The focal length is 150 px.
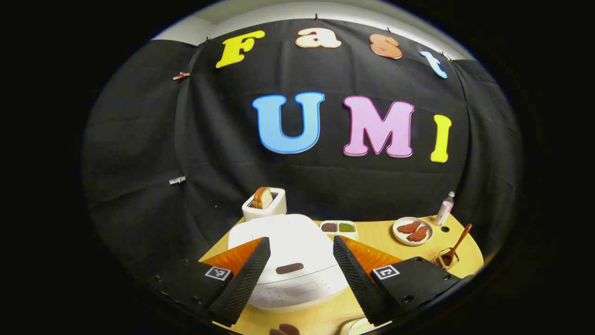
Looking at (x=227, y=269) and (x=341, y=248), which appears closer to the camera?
(x=227, y=269)

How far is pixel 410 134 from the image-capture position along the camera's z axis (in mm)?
520

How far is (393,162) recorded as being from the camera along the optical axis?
577 millimetres

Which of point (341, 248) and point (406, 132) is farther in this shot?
point (406, 132)

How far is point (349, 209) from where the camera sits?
0.680m

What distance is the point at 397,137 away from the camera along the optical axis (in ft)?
1.773

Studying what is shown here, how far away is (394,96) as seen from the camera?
1.581 feet

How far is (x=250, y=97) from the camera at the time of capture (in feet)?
1.943

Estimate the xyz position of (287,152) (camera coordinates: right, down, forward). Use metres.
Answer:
(-0.044, -0.090, 0.648)

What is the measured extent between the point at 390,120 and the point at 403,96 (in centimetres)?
17.6

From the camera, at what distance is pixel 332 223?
0.614 m

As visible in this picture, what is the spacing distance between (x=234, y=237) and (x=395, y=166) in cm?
71.1

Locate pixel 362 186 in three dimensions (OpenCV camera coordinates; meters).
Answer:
(0.301, 0.083, 0.636)

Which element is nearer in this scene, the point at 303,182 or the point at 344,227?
the point at 344,227

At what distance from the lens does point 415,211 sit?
0.621 metres

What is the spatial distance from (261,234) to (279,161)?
391 mm

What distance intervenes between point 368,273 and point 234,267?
0.094 meters
